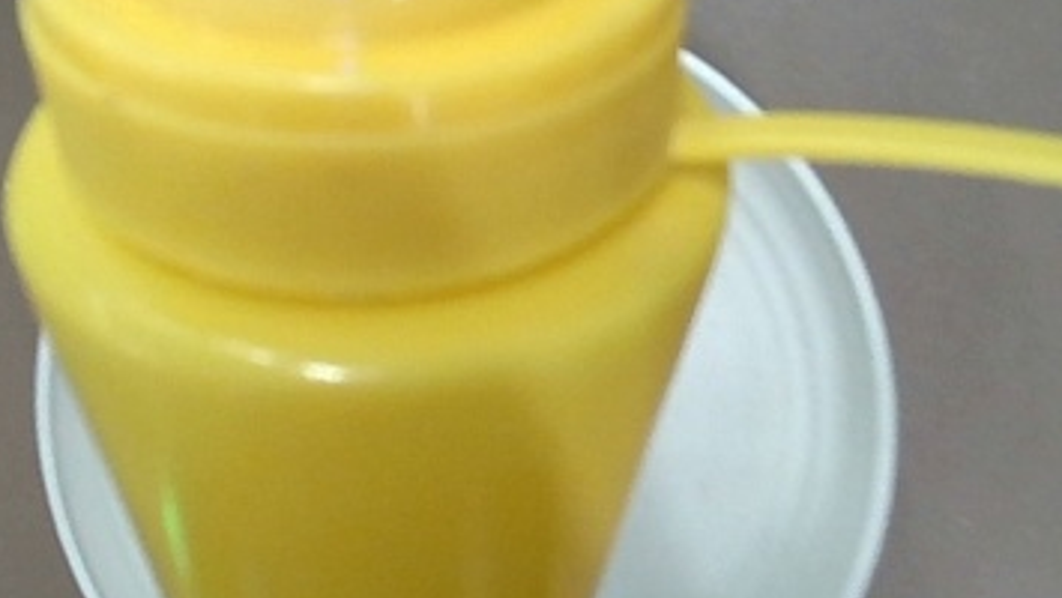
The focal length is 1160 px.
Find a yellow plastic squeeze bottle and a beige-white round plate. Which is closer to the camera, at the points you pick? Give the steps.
Yellow plastic squeeze bottle: at (363, 246), depth ≈ 5.9 cm
Beige-white round plate: at (737, 578), depth ≈ 26.7 cm
Compare the depths: 5.9 < 26.7
Answer: yellow plastic squeeze bottle
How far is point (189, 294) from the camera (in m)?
0.061
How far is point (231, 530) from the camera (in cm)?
6.6
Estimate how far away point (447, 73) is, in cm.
5.6
